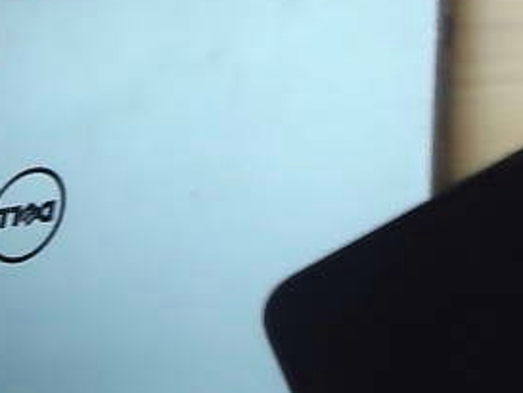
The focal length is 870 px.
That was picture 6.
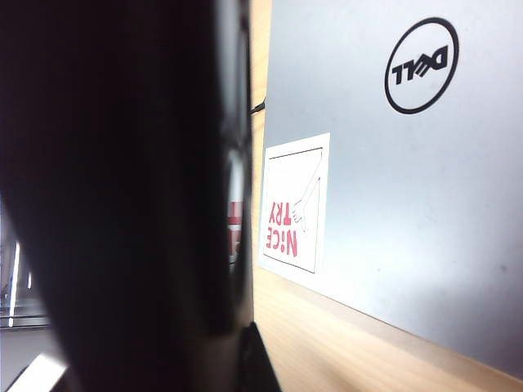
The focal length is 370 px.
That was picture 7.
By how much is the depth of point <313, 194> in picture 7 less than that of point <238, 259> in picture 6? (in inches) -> 2.0 inches.
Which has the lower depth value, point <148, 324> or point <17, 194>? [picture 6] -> Point <148, 324>.
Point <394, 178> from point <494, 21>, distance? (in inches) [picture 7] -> 2.7 inches.
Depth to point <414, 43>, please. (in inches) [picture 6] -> 11.2 inches.
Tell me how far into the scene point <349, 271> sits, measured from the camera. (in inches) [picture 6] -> 9.6 inches.
